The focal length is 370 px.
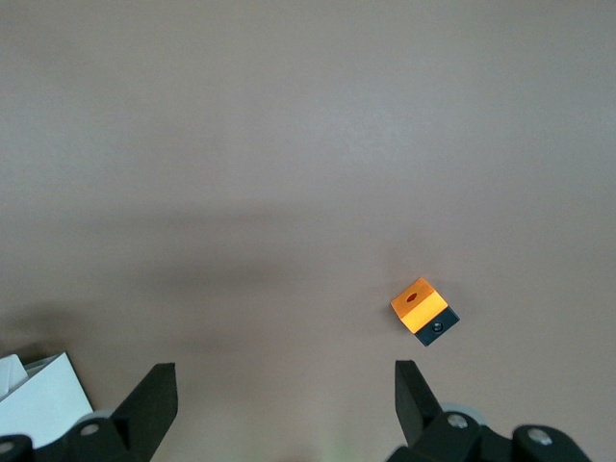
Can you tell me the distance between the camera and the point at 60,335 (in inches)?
25.92

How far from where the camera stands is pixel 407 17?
22.61 inches

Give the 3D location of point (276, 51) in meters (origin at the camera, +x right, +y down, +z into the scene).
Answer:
(-0.052, -0.284, 0.581)

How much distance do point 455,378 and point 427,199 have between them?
0.34m

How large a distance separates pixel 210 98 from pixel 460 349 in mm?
615

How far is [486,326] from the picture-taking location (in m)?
0.67

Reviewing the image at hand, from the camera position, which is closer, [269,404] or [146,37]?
[146,37]

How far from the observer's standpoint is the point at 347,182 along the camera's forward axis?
620 millimetres

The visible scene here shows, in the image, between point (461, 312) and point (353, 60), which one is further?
point (461, 312)

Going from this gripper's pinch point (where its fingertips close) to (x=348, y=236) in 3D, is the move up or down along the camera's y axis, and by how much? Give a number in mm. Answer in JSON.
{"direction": "up", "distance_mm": 53}

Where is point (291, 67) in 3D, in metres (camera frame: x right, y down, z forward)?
(-0.030, -0.260, 0.586)

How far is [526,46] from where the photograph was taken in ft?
1.91

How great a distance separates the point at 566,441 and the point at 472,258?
23.41 inches

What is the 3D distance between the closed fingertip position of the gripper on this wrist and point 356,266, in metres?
0.49

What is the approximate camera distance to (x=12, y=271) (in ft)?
2.09

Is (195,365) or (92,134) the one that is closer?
(92,134)

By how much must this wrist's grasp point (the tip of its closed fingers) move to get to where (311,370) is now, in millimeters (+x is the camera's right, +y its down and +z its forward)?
(13, 192, 515)

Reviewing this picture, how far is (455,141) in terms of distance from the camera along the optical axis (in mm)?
610

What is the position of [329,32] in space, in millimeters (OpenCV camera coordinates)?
(30, -312, 577)

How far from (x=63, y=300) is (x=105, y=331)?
0.295ft

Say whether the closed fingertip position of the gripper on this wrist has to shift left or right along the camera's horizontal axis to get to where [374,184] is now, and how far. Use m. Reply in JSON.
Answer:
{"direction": "right", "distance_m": 0.118}

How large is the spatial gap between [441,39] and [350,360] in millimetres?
560

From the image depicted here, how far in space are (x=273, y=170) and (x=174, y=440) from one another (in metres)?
0.54

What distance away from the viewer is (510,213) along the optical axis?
2.073 feet

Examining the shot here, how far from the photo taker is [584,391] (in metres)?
0.69
